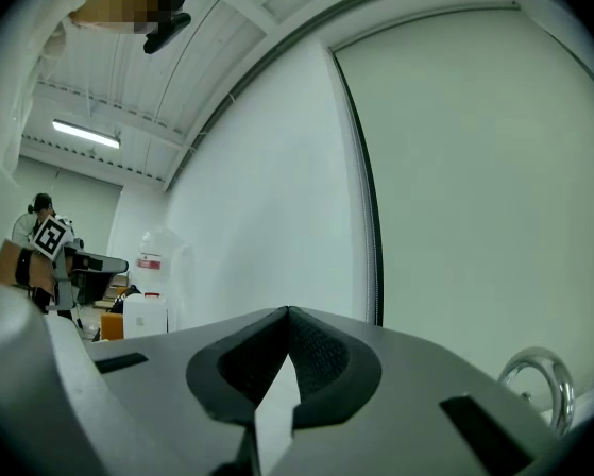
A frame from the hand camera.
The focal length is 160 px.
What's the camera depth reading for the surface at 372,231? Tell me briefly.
I'd say 0.451 metres.
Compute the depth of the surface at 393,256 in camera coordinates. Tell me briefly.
0.407 metres, roughly.
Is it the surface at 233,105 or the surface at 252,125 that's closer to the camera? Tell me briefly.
The surface at 252,125, it seems.
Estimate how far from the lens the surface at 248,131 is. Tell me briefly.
About 0.794 metres.
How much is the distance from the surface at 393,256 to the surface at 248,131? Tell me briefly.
Looks like 0.944 metres.
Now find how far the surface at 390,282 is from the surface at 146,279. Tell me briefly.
Roughly 1.331 metres.
